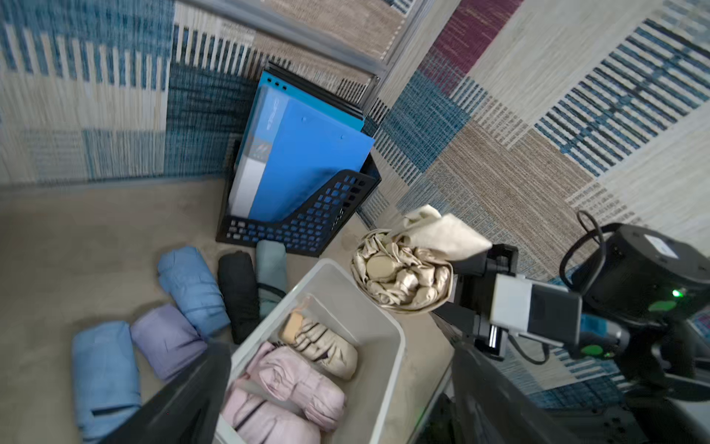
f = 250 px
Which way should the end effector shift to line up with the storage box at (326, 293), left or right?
left

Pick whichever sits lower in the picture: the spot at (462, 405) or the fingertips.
the spot at (462, 405)

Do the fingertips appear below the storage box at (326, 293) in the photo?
yes

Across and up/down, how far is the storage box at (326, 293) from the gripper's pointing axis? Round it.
3 cm left / 27 cm down

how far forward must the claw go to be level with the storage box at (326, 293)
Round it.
32 cm

